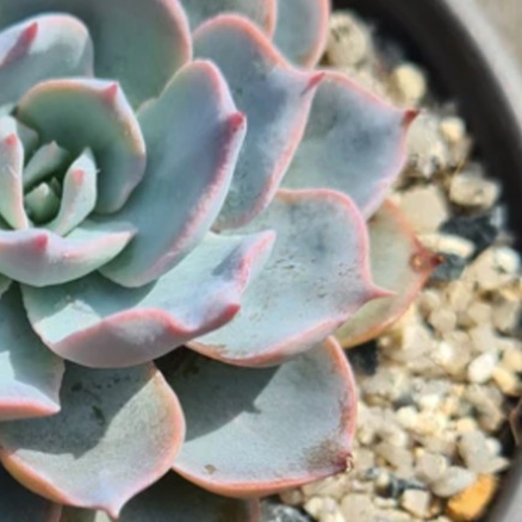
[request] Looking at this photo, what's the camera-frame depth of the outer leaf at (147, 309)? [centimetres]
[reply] 19.5 centimetres
